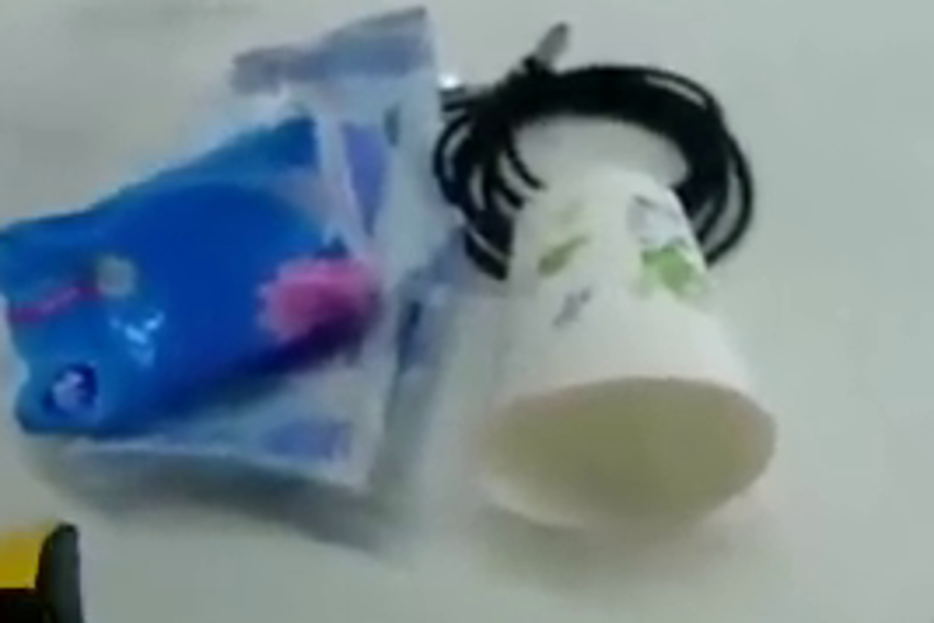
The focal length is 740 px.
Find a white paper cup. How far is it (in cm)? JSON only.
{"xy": [631, 425], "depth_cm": 15.1}
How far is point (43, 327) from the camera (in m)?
0.21
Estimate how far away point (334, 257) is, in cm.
22.1
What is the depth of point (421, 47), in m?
0.31
